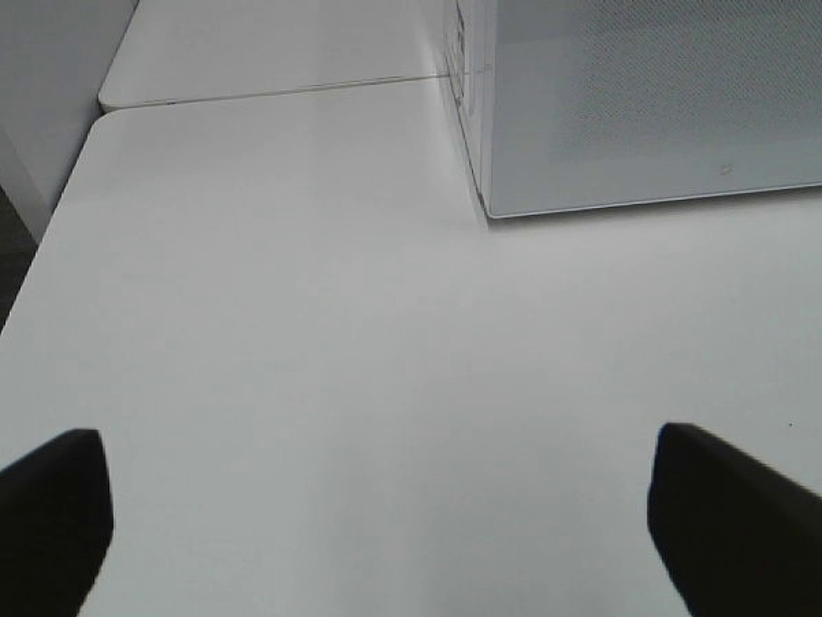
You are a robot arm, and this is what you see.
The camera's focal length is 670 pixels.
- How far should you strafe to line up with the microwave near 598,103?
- 149 mm to the right, more or less.
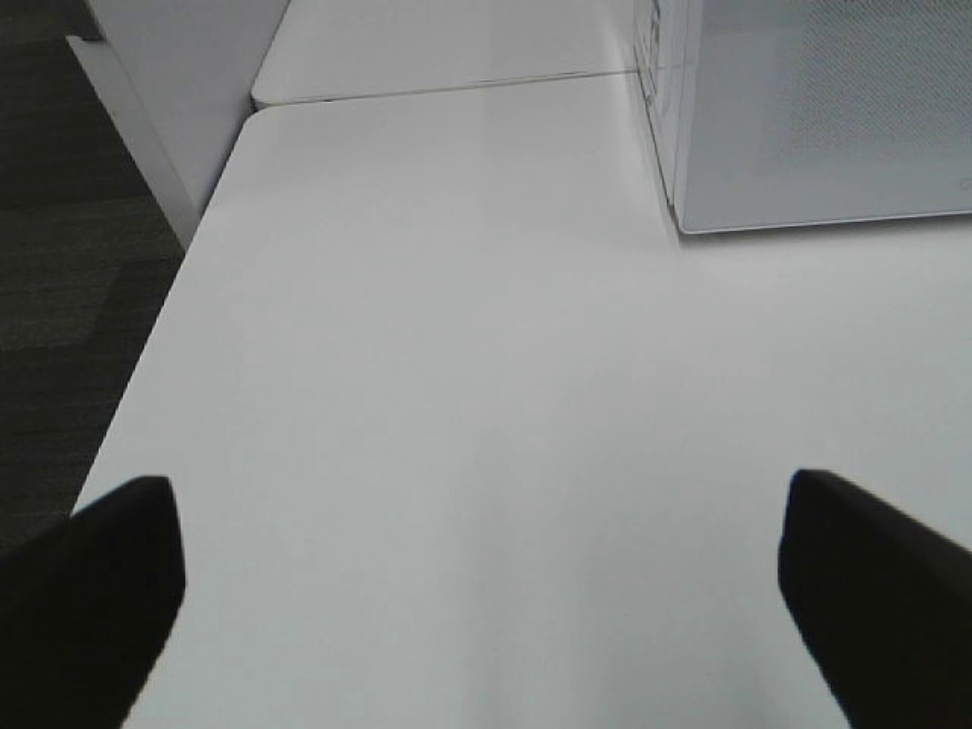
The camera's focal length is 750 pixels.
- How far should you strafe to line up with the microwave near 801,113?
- 189 mm to the right, more or less.
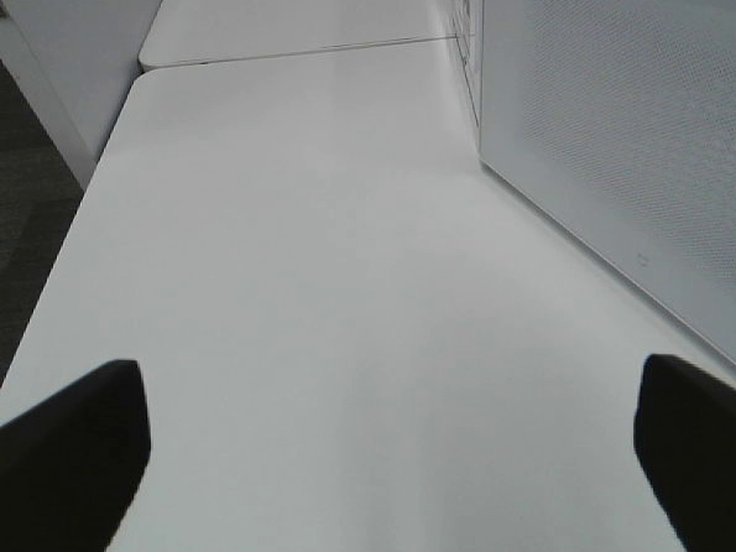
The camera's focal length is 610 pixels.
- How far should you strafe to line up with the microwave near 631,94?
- 140 mm to the right, more or less.
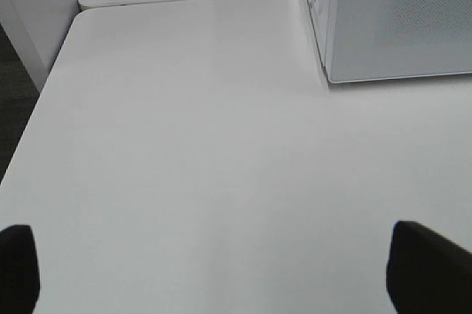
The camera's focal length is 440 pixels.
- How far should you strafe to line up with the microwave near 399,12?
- 189 mm to the right, more or less.
